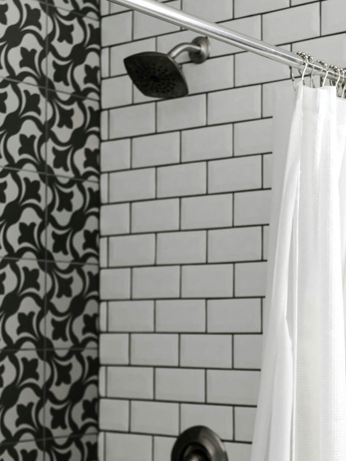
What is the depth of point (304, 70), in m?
1.52
